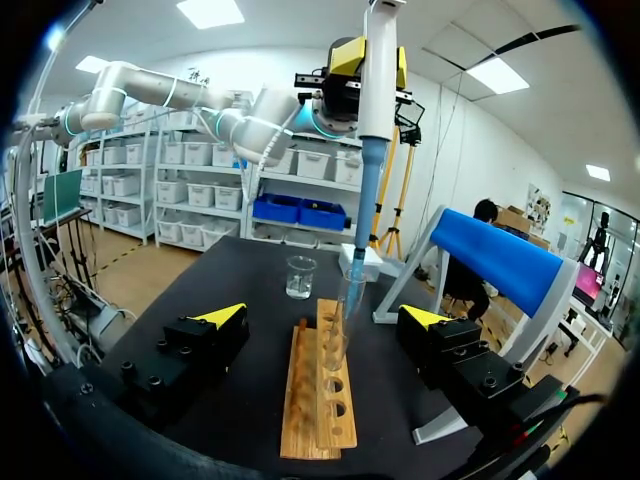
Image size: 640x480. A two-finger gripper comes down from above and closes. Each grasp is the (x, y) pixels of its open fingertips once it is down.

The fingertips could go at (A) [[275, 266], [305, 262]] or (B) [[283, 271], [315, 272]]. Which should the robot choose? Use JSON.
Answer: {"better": "B", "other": "misses"}

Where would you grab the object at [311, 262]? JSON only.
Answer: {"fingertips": [[280, 271], [318, 276]]}

